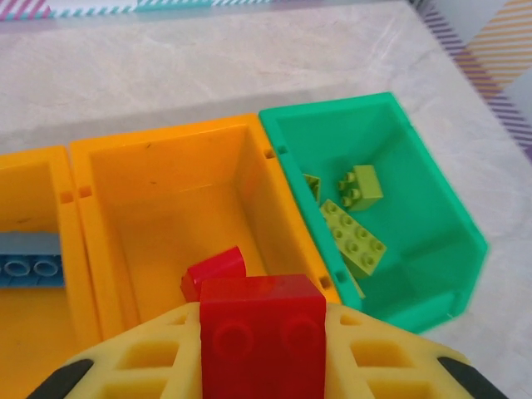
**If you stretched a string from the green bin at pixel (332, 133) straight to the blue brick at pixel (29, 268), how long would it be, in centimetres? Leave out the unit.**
23.6

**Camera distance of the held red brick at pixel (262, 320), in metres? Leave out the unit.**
0.071

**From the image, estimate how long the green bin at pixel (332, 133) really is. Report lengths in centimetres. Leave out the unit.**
18.6

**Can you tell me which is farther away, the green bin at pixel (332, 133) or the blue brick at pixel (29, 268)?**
green bin

